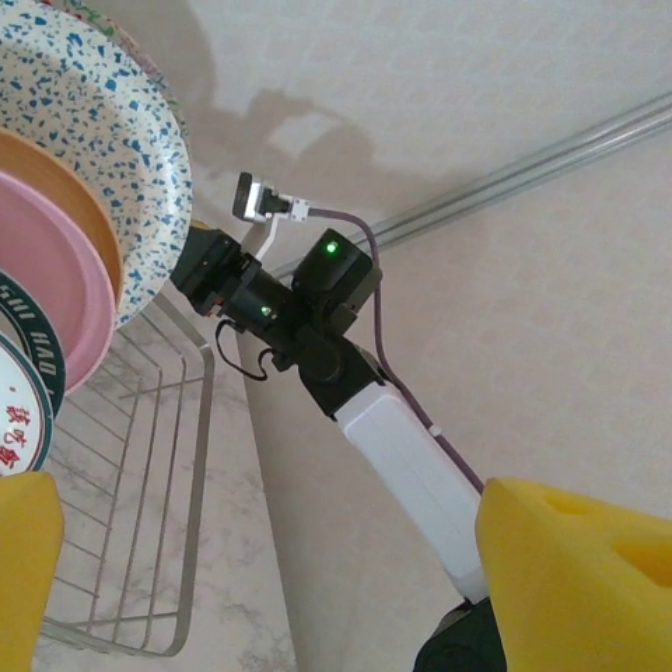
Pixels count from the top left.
Question: Looking at this shot, is the speckled plate near (21, 66) on the left side of the fingertips? Answer yes or no.
Answer: yes

Question: If the camera-carrying gripper advances 80 centimeters, do the fingertips travel past the point even with the speckled plate near (21, 66)? Answer yes or no.
Answer: yes

Question: For the gripper to reach the speckled plate near (21, 66), is the correct image-space direction down or up?
Answer: up

